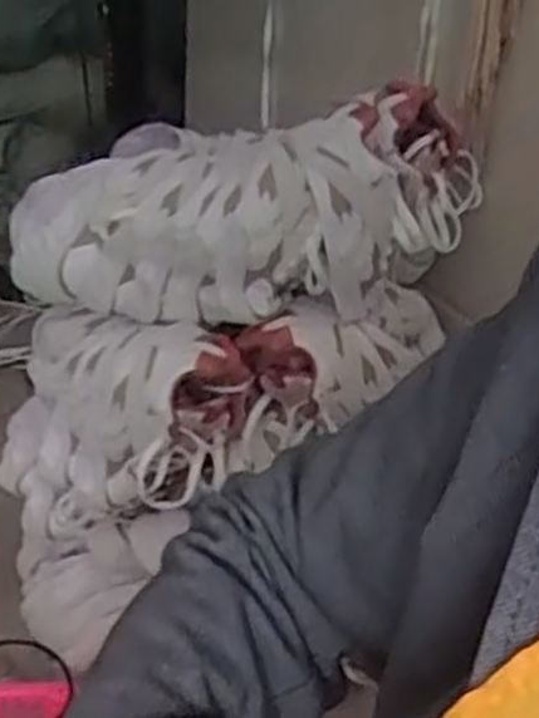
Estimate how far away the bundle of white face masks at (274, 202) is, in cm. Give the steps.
Edge pixels: (9, 267), (480, 182)
Actual size ≈ 39.8 cm
Apparent size = √((480 − 9)² + (267 − 182)²) = 479 px
Focal length ≈ 940 px
Distance from the camera = focal length × actual size / apparent size = 940 × 39.8 / 479 = 78.1 cm
